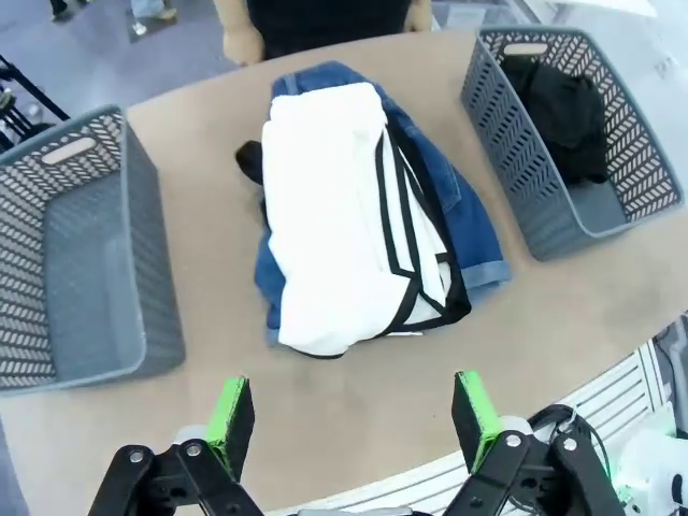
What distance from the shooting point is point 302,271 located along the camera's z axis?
14.17 inches

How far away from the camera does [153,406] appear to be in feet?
1.321

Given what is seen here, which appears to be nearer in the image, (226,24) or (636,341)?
(636,341)

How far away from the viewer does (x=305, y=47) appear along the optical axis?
0.661 meters

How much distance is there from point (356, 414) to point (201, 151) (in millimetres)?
391

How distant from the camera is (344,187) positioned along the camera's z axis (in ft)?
1.232

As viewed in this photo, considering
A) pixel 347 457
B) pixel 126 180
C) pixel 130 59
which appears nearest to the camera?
pixel 126 180

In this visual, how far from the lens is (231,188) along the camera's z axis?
480 mm

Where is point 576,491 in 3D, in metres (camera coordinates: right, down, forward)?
(0.058, 0.057, 0.071)

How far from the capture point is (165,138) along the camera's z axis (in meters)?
0.499

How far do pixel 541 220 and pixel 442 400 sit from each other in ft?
0.787

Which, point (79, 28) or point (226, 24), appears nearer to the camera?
point (226, 24)

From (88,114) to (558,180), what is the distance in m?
0.530

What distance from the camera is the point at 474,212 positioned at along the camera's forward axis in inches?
17.53

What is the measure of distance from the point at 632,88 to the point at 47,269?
2156mm

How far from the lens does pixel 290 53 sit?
675 mm

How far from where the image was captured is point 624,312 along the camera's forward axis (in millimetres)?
451

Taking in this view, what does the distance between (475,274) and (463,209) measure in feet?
0.260

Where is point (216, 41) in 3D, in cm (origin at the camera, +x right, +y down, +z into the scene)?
(-63.0, -109.0, 165.5)

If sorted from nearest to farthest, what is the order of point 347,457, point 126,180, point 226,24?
point 126,180 < point 347,457 < point 226,24

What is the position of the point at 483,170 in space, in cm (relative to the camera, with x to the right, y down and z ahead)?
(19.1, -12.3, 49.9)

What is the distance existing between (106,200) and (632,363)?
0.917m

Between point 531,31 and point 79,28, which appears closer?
point 531,31
